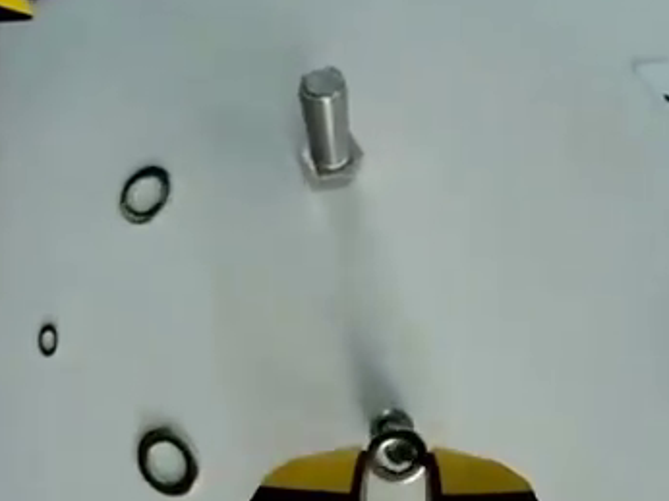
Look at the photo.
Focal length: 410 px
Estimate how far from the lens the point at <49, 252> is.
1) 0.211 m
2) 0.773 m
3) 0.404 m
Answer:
1)
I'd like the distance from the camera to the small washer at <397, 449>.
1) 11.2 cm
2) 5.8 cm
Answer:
1)
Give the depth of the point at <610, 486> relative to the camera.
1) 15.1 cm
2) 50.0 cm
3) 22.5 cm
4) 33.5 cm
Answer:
1)
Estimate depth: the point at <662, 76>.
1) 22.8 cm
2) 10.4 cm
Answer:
1)
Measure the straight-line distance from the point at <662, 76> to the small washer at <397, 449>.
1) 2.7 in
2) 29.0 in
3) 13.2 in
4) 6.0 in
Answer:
3)
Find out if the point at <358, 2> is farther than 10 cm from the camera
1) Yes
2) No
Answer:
1)
